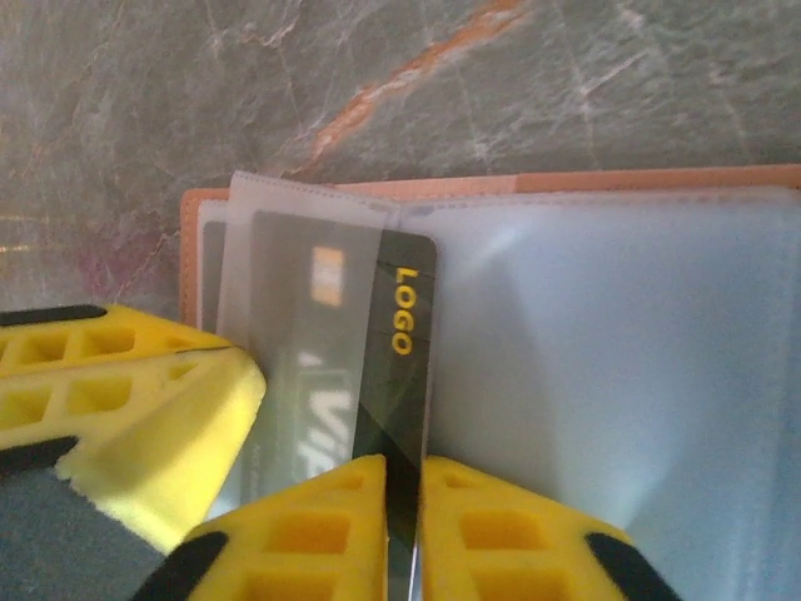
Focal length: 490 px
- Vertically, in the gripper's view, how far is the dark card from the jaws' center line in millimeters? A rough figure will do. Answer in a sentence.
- To bring the jaws onto the dark card vertically in the wrist view, the gripper should travel 18 millimeters up.
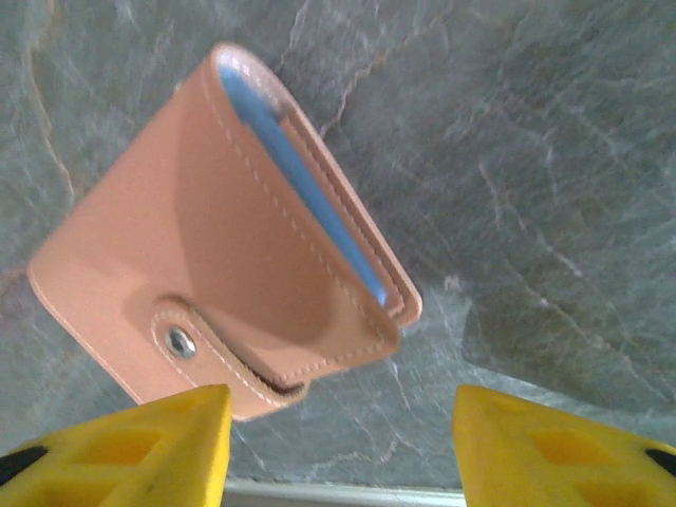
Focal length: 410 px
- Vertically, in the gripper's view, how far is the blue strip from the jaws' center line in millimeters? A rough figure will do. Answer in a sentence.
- To bring the jaws onto the blue strip vertically in the wrist view, the gripper should travel 41 millimeters up.
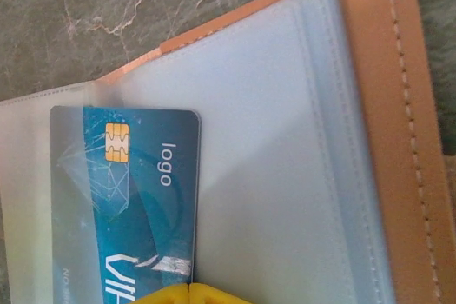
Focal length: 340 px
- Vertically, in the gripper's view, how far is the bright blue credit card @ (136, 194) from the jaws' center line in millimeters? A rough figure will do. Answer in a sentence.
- To bring the jaws onto the bright blue credit card @ (136, 194) vertically in the wrist view, the gripper should travel 26 millimeters up.
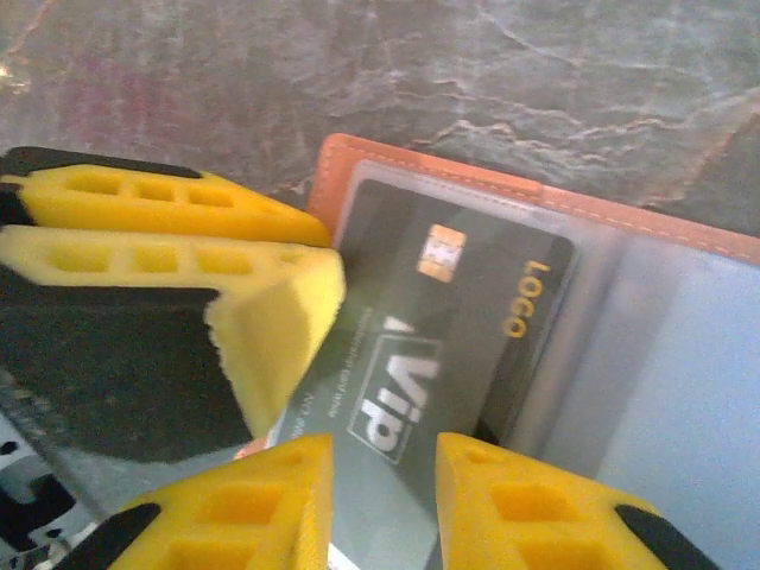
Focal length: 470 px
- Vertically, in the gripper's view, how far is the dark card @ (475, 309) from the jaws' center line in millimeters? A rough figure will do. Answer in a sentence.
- To bring the jaws onto the dark card @ (475, 309) vertically in the wrist view, the gripper should travel 23 millimeters up.
